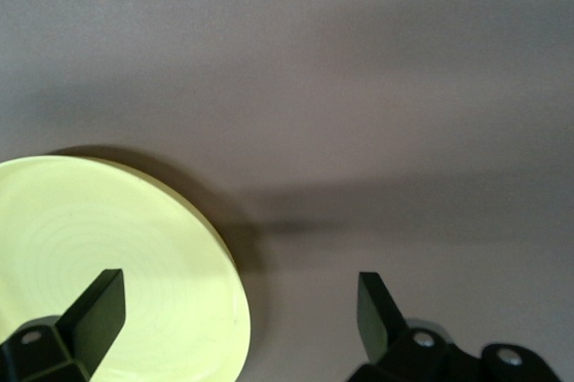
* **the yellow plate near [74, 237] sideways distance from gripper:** Left by 9.9 cm
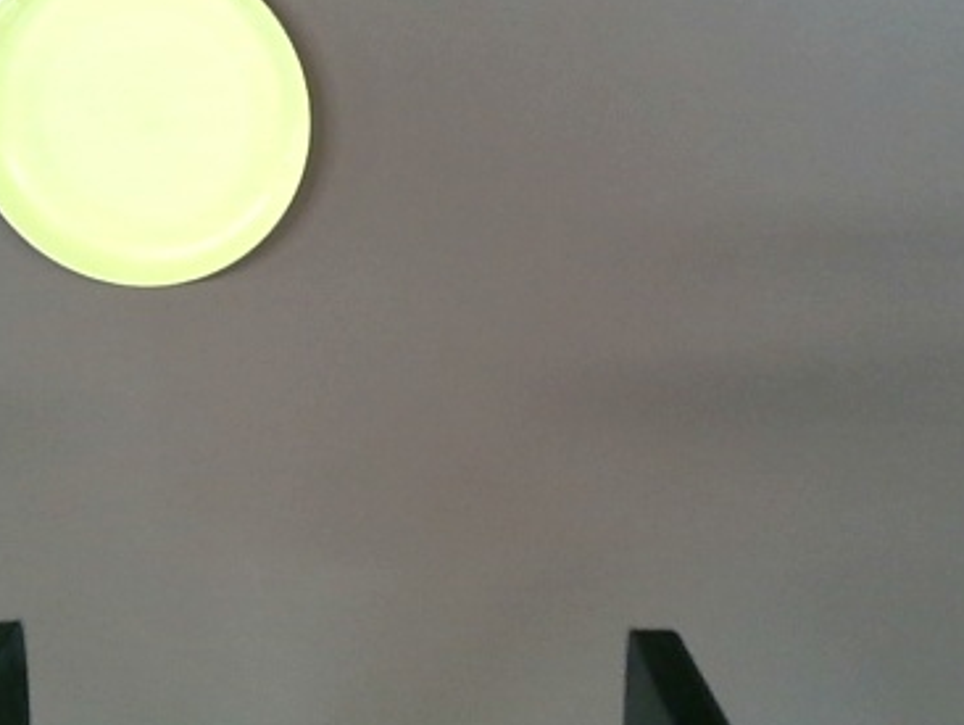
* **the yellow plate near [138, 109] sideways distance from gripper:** Left by 13.1 cm
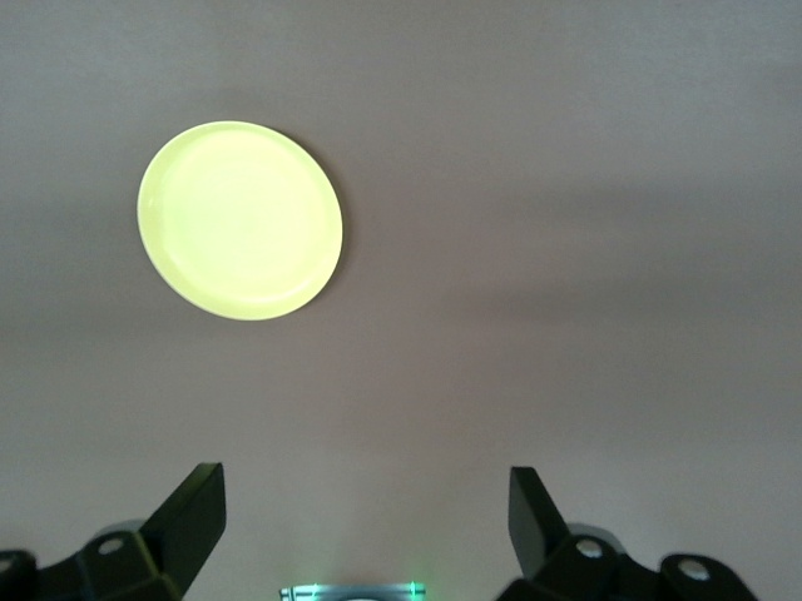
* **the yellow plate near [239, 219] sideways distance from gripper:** Left by 14.1 cm
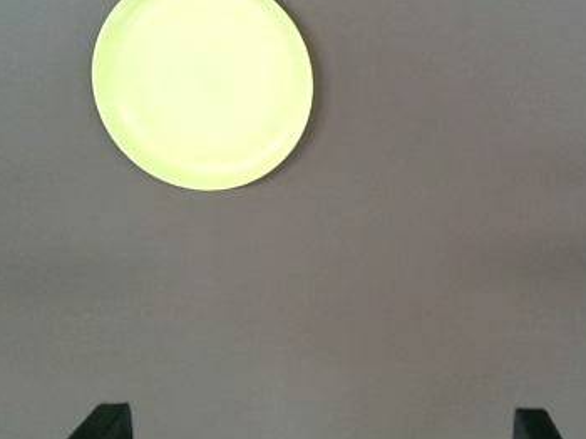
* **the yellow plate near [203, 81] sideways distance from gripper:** Left by 13.1 cm
